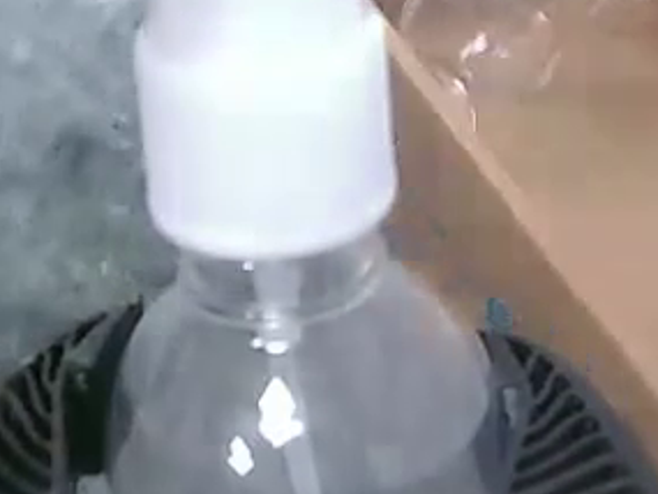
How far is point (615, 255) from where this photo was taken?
27.8 cm

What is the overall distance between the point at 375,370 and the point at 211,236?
24 mm

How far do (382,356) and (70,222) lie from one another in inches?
5.66

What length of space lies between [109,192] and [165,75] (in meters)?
0.153

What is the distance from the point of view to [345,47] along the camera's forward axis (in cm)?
9.7

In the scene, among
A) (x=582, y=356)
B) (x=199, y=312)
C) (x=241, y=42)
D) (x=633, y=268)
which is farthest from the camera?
(x=633, y=268)

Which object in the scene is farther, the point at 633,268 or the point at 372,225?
the point at 633,268

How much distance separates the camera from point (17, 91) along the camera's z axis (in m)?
0.250

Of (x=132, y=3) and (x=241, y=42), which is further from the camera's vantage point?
(x=132, y=3)

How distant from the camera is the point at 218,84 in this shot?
94mm

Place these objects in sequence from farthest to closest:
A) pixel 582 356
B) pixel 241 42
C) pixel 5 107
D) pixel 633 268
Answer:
pixel 633 268, pixel 5 107, pixel 582 356, pixel 241 42

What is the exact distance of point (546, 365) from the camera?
0.121 m

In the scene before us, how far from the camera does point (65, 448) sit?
106 mm

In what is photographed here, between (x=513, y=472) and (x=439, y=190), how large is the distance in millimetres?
125

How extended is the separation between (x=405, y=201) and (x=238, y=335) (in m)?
0.132

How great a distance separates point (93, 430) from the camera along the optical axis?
11.5 cm

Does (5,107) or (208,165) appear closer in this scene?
(208,165)

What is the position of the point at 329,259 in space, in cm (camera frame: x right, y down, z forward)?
(0.0, 0.1, 10.6)

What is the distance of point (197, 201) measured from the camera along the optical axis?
100 millimetres

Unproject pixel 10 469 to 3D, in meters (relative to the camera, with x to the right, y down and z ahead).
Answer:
(-0.030, 0.021, 0.100)

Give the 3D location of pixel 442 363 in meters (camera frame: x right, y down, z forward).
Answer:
(0.013, 0.013, 0.118)

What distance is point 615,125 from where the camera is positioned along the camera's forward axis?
0.982ft
